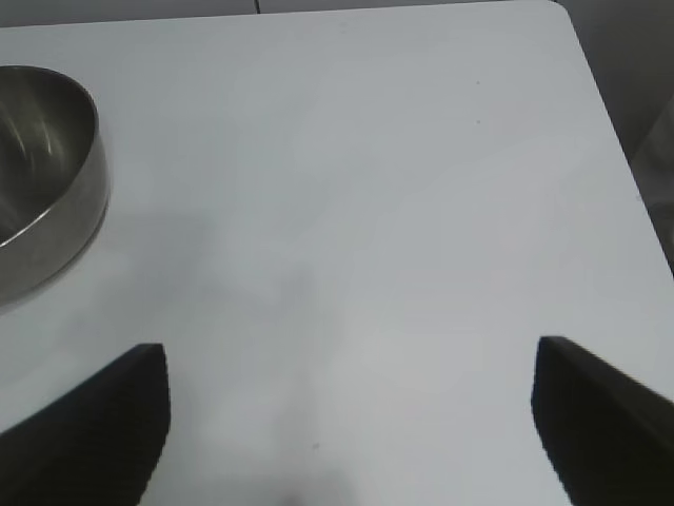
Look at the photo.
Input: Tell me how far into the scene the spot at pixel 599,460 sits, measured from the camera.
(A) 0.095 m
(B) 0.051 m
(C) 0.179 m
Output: (A) 0.095 m
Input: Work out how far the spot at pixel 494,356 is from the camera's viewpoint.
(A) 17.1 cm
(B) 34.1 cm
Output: (B) 34.1 cm
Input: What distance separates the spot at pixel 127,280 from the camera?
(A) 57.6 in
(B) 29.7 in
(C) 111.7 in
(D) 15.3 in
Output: (D) 15.3 in
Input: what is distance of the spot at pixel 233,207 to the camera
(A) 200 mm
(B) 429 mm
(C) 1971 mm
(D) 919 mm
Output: (B) 429 mm
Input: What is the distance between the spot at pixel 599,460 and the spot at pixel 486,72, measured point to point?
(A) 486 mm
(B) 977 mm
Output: (A) 486 mm
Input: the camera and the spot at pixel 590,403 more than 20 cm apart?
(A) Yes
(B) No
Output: (B) No
